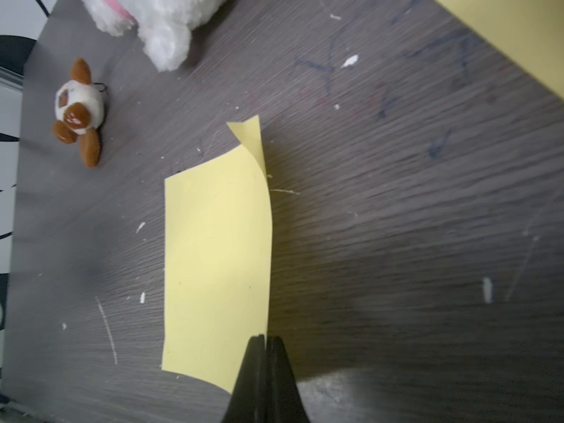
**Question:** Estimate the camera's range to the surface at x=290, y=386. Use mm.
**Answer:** 70 mm

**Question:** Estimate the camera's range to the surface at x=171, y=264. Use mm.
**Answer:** 185 mm

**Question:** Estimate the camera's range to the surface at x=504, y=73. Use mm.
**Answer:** 94 mm

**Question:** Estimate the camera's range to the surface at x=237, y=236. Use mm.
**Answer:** 150 mm

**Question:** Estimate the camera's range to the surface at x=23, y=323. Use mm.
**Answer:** 411 mm

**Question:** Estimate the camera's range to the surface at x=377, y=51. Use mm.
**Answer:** 120 mm

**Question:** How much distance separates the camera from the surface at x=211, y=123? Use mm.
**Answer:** 179 mm

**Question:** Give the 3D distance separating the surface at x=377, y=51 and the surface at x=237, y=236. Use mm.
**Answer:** 121 mm

